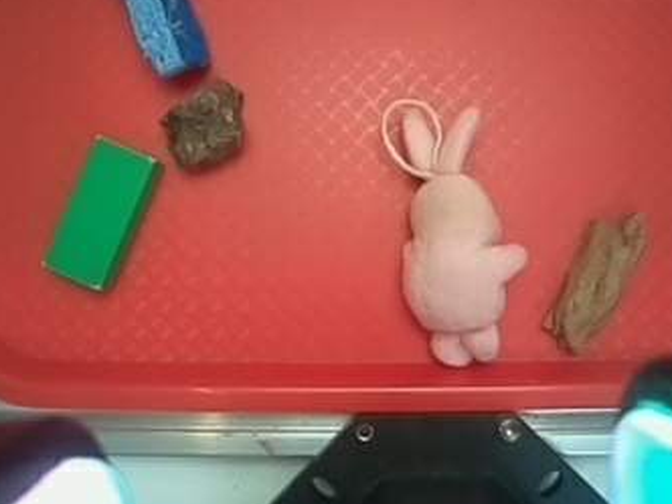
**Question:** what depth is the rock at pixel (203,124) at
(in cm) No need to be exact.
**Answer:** The camera is 27 centimetres from the rock at pixel (203,124).

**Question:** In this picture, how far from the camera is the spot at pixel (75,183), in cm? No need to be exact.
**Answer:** It's 30 centimetres away.

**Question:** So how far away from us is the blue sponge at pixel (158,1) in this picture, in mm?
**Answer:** Approximately 270 millimetres.

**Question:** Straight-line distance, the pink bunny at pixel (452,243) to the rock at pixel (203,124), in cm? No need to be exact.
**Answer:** I get 11 centimetres.

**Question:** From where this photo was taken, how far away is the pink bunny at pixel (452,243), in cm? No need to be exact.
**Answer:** The camera is 26 centimetres from the pink bunny at pixel (452,243).

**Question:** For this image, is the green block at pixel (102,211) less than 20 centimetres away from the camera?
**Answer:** No.

